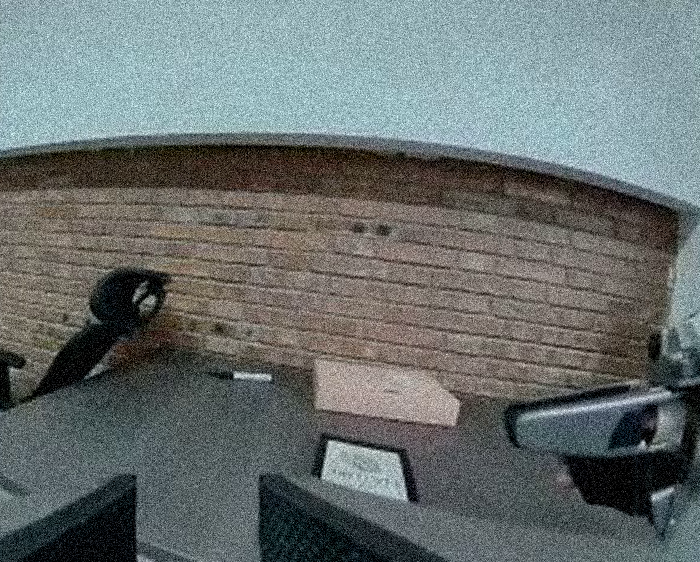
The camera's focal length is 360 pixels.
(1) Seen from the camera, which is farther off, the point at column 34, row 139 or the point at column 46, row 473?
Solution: The point at column 34, row 139.
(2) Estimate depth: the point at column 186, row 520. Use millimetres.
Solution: 312 mm.
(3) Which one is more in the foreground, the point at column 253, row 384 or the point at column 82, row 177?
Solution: The point at column 253, row 384.
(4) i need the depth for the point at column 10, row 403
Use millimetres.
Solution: 868 mm.
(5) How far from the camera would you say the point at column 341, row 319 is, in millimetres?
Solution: 1073 mm.
